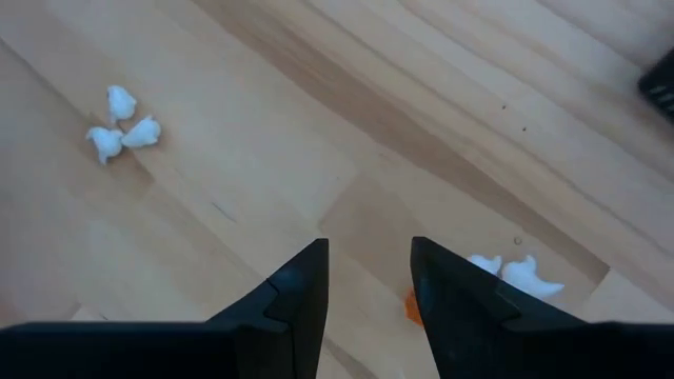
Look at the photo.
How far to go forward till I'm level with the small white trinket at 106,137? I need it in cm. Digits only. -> 13.0
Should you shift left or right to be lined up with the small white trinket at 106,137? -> left
